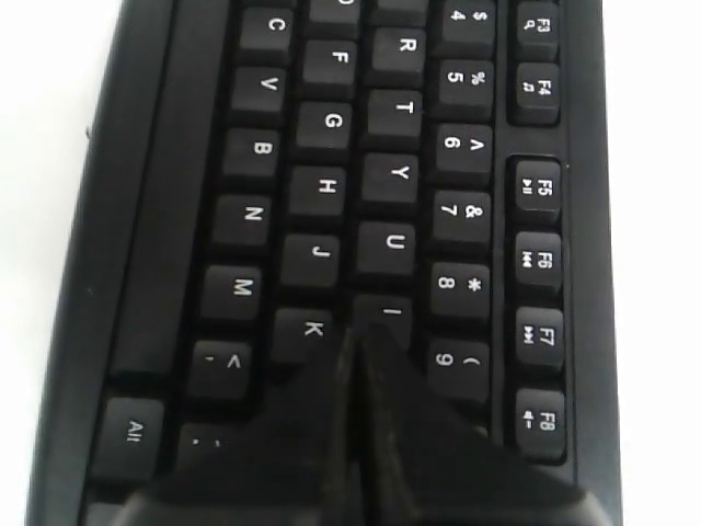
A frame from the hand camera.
Query: Of the spot at (375, 54) and the spot at (517, 465), which lies nearer to the camera?
Result: the spot at (517, 465)
Query: Tell me the distance from the viewpoint to the spot at (504, 42). Roughly is fine.
Result: 15cm
Query: The spot at (517, 465) to the spot at (118, 462), how far? Roughly is fine.
Result: 10cm
Query: camera to the spot at (108, 101) distance pls
Roughly is fine.
Result: 16cm
Query: how far is it the spot at (108, 101) to the spot at (671, 127)
Roughly is fine.
Result: 17cm
Query: how far away is the spot at (671, 127) from the camera in this shot
Roughly is fine.
Result: 17cm
Query: Along the viewing direction, how far away is the spot at (612, 155)? Roughly is fine.
Result: 17cm
Query: Find the distance between the spot at (118, 462) and the camera. Roughly is fine.
Result: 13cm
